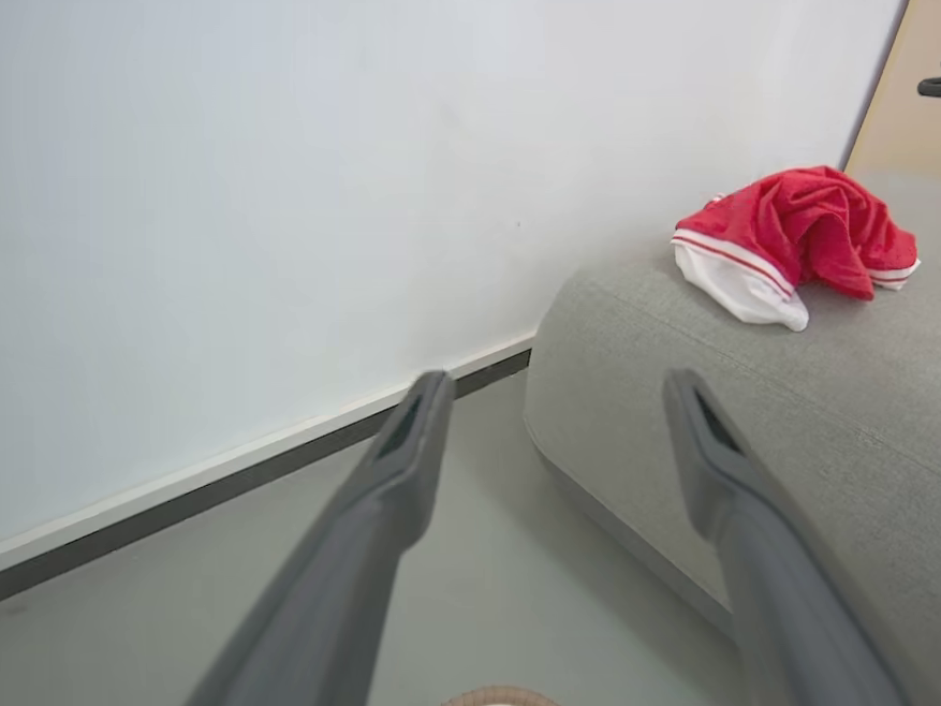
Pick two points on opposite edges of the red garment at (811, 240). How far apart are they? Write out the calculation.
Real span ≈ 18.2 cm
Edge pixels: (703, 287), (886, 209)
Span in the image = √((886 - 703)² + (287 - 209)²) = 199 px
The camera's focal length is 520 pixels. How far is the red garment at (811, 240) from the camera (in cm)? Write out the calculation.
Depth = focal length · real span / span in the image = 520 · 18.2 / 199 = 47.6 cm
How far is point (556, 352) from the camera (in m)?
0.58
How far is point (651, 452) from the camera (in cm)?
50.3
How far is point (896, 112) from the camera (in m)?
1.39
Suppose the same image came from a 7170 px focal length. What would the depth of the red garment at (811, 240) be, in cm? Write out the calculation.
Depth = focal length · real span / span in the image = 7170 · 18.2 / 199 = 655.7 cm
